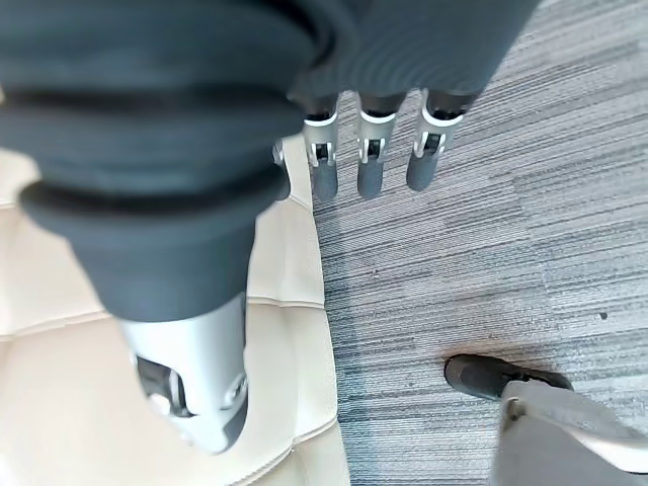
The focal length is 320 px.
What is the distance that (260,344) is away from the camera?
1.197 feet

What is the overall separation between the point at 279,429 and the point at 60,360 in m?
0.276

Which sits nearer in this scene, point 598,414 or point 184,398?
point 184,398

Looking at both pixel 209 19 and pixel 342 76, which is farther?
pixel 342 76

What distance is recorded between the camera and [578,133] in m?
0.560

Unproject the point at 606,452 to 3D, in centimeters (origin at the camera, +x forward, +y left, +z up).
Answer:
(24.8, -23.9, -15.6)

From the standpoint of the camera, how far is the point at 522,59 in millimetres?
614

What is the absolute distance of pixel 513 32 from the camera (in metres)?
0.064

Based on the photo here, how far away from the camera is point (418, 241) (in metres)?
0.640

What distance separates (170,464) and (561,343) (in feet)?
1.960

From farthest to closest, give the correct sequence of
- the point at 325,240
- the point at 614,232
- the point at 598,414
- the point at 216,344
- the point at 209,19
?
the point at 325,240 > the point at 614,232 > the point at 598,414 > the point at 216,344 > the point at 209,19

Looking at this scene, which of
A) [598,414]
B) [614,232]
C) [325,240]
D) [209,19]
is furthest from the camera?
[325,240]

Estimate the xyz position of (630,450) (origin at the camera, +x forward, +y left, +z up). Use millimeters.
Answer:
(247, -259, -155)

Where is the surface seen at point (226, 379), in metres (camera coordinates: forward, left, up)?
(0.073, 0.019, -0.028)

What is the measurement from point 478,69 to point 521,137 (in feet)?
2.181

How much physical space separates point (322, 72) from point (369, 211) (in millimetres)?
646

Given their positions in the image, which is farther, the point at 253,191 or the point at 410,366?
the point at 410,366

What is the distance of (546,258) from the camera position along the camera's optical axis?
55.1cm

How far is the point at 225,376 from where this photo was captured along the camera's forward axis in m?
0.072

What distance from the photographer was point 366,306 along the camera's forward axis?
661 millimetres

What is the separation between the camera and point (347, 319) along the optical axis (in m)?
0.672

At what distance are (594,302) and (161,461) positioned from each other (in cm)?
65.7

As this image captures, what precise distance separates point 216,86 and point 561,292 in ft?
2.176
